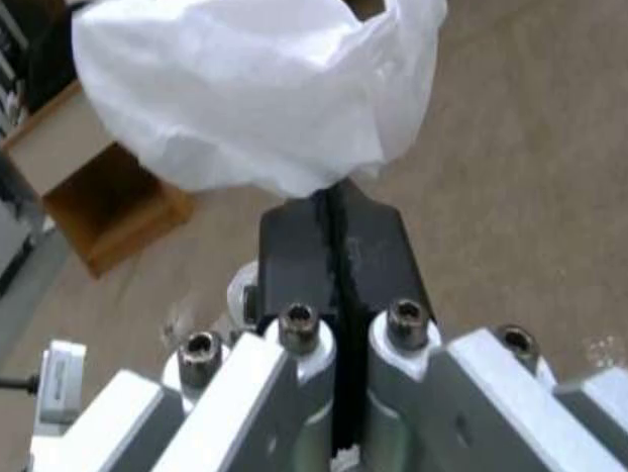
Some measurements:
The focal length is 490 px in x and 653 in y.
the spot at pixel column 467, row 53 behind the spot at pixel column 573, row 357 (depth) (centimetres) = 57
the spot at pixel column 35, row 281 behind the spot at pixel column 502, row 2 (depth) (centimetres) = 68
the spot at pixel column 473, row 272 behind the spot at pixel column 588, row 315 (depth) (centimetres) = 14
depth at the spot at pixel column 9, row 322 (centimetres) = 185
